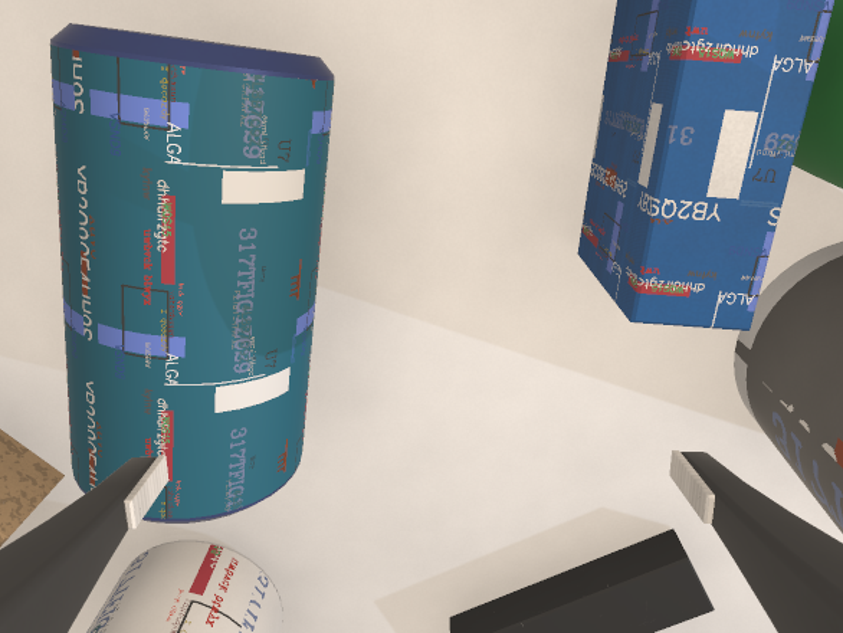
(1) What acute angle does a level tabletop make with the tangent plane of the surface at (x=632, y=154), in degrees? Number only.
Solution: 90
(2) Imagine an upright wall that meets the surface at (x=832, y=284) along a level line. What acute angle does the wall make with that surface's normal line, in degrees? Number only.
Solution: 87
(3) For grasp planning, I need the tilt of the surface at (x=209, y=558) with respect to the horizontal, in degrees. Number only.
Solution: 90
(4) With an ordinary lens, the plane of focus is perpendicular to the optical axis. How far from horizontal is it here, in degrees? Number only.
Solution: 21
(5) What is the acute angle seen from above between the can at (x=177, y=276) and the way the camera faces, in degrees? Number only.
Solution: 5
